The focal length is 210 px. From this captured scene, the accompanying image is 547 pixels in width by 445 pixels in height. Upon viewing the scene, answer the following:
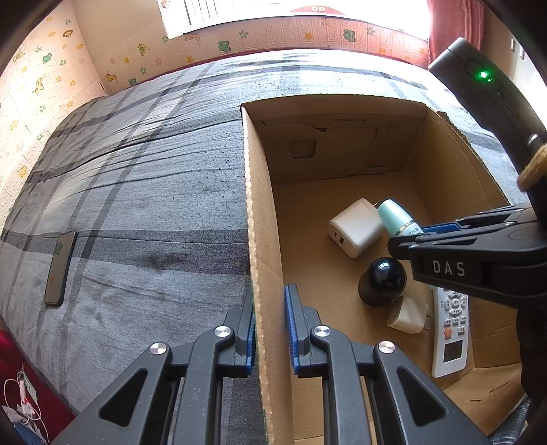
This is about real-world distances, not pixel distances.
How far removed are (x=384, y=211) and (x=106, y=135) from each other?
76.3 centimetres

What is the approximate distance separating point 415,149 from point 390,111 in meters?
0.073

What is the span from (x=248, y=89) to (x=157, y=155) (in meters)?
0.280

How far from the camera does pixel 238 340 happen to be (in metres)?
0.075

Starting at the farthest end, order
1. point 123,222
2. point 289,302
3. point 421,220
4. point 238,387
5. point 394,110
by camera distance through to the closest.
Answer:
point 123,222 → point 421,220 → point 394,110 → point 238,387 → point 289,302

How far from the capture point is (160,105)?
477 millimetres

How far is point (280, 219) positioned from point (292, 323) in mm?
153

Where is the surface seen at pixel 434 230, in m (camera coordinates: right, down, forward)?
(0.131, -0.005, 0.130)

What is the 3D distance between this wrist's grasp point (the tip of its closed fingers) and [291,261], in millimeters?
77

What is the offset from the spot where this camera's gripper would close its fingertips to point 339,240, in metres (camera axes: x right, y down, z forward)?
(0.066, -0.032, 0.062)

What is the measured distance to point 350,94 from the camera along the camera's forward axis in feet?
0.520

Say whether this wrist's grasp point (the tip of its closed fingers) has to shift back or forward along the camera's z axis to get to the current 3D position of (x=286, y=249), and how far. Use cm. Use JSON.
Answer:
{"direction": "forward", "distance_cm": 8.0}

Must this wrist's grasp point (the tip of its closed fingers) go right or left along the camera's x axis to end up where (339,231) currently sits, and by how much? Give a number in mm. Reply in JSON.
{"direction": "right", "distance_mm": 65}

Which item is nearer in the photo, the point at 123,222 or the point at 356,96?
the point at 356,96

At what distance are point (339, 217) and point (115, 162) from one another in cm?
47.8

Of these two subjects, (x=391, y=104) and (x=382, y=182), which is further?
(x=382, y=182)

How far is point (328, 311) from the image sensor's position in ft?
0.578

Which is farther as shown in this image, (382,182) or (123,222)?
(123,222)

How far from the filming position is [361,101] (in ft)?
0.538

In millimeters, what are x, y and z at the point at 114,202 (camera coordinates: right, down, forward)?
(-273, -60, 293)

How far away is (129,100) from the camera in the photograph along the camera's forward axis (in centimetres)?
57.9

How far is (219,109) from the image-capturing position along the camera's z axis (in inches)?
15.58

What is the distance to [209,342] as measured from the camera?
7.1 centimetres

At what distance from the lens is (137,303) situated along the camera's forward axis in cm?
19.9

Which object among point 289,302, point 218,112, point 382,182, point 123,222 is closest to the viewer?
point 289,302

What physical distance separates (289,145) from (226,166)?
0.117 meters

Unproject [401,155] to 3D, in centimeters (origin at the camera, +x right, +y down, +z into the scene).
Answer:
(17.3, -10.7, 22.3)
